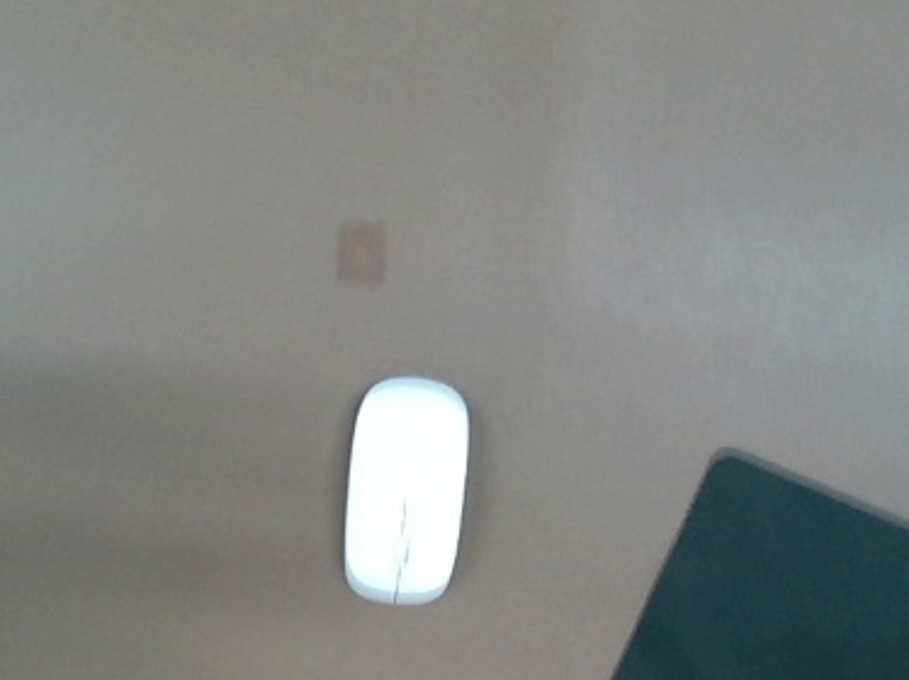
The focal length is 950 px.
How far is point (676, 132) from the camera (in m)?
0.471
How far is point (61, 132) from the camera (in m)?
0.460
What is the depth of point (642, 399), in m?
0.495
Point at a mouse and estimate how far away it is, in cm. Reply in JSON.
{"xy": [411, 421], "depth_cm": 47.7}
